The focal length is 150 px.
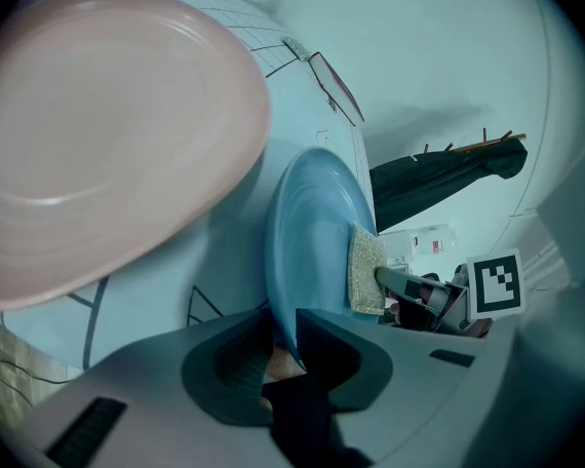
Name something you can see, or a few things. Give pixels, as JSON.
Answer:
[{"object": "larger pink plate", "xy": [95, 144]}]

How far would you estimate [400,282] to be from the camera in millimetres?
176

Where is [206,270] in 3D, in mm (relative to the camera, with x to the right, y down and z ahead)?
(-49, 21, 80)

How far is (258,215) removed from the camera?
4.54 inches

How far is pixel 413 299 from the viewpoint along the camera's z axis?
155mm

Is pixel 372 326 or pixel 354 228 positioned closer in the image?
pixel 372 326

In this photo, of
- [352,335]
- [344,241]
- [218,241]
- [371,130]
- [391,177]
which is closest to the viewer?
[352,335]

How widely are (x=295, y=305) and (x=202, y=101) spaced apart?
0.590ft

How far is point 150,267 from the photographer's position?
0.191 ft

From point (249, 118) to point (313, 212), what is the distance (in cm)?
10.2

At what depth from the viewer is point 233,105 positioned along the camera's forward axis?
0.306ft

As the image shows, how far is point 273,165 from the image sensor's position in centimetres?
13.8

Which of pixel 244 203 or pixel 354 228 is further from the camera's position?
pixel 354 228

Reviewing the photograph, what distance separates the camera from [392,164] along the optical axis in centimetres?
69.4

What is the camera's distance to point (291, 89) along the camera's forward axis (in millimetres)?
204

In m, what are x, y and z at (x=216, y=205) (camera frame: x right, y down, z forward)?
(-0.048, -0.018, 0.091)

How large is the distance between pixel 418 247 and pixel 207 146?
195.8 cm

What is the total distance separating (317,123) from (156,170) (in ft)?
0.911
